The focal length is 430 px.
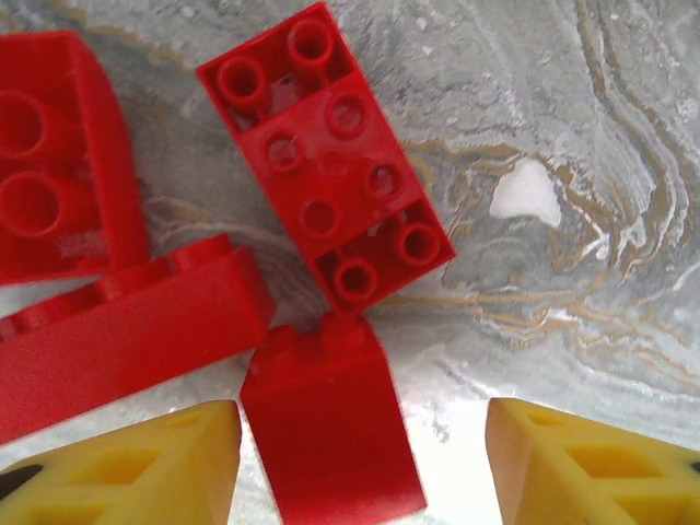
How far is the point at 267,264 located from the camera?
11.5cm

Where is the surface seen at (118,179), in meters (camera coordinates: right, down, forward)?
(-0.052, -0.018, 0.093)

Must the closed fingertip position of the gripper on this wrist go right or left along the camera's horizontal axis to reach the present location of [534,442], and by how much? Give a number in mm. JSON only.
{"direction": "right", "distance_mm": 28}

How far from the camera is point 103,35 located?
0.339 feet

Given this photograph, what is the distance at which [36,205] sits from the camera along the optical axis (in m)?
0.088

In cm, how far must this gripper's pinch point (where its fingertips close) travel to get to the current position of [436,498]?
5.6

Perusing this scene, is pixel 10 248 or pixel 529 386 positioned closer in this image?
pixel 10 248

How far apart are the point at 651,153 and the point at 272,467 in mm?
131

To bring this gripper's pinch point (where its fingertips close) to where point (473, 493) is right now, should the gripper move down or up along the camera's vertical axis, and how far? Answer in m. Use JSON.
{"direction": "down", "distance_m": 0.036}

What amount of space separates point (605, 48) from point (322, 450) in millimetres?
127

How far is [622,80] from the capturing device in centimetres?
11.9

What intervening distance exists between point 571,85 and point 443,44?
38mm

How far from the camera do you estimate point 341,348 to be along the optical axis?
92 millimetres

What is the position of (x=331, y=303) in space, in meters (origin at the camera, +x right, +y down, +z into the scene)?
(-0.005, 0.009, 0.099)

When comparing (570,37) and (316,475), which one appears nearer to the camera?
(316,475)

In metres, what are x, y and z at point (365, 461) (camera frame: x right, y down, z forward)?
(0.002, 0.042, 0.091)

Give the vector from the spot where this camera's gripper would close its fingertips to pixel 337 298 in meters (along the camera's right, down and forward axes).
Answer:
(-0.005, -0.027, 0.007)

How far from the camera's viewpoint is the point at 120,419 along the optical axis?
0.116 m

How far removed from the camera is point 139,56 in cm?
10.5

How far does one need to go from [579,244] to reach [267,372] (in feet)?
0.309

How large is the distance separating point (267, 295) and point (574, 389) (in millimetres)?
96

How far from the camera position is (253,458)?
0.121 m

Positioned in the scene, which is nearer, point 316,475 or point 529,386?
point 316,475

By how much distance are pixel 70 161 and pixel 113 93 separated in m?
0.019

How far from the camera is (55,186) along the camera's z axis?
0.086 meters
